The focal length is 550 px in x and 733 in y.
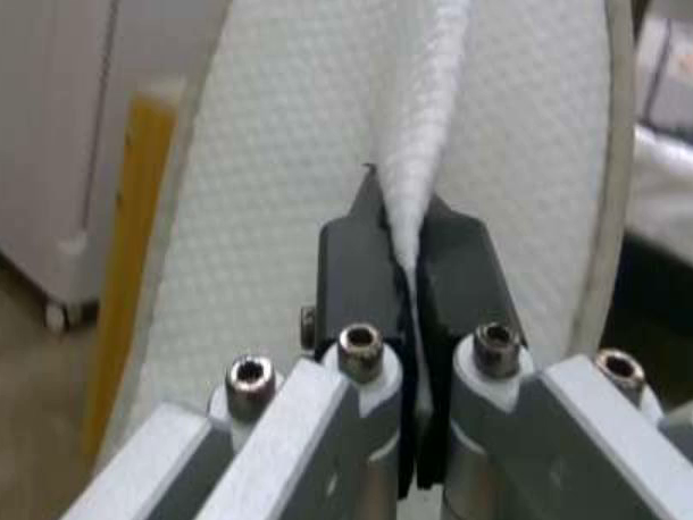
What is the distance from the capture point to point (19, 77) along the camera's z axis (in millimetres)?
949

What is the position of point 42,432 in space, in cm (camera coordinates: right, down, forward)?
(-43.4, 18.4, 79.6)

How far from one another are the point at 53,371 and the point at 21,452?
164mm

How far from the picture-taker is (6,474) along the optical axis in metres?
0.72

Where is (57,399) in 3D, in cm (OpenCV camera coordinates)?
(-44.6, 16.0, 85.8)

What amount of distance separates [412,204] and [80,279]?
970 millimetres

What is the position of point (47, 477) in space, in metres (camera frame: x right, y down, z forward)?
(-0.395, 0.215, 0.738)

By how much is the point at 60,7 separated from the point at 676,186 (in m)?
1.51

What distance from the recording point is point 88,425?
779mm

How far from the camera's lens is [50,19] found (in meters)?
0.89

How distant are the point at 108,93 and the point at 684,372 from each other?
1.69 meters

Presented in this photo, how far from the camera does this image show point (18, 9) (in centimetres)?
92.8

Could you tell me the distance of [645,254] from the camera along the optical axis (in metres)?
1.54

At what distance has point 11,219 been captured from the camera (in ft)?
3.30

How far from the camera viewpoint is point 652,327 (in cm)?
163.7

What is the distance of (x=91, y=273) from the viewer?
3.212 feet
